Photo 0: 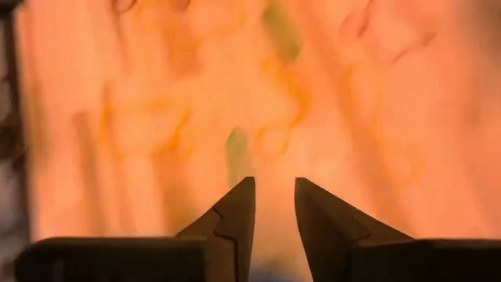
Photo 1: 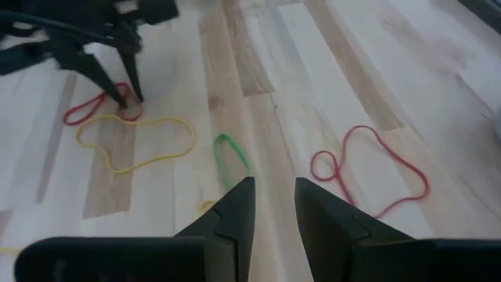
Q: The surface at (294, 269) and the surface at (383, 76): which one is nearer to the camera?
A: the surface at (294, 269)
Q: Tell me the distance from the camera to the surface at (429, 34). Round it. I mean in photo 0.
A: ~12 inches
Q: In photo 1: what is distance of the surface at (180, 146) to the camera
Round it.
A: ~11 inches
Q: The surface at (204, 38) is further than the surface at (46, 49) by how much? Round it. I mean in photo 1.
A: ~5 inches
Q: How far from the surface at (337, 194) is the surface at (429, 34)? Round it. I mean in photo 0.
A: ~9 inches
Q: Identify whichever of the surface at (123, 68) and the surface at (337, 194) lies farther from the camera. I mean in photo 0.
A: the surface at (123, 68)
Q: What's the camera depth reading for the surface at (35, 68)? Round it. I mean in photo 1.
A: ~15 inches
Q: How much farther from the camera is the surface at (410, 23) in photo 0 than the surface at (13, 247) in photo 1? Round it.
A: 3 inches
